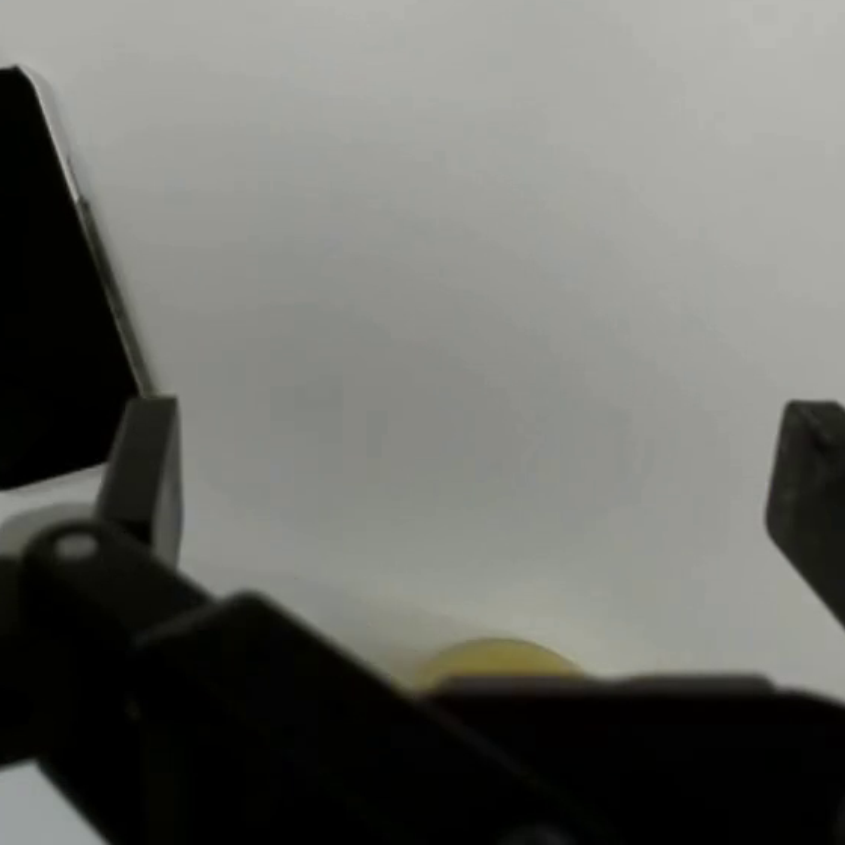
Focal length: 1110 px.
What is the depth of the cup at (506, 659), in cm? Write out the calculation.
Actual size ≈ 5.3 cm
Endpoints: (418, 666), (563, 656)
Size in pixels = √((563 - 418)² + (666 - 656)²) = 145 px
Depth = focal length · actual size / size in pixels = 1110 · 5.3 / 145 = 40.6 cm
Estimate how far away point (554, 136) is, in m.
0.380
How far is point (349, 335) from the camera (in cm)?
39.9
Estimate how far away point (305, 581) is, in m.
0.416
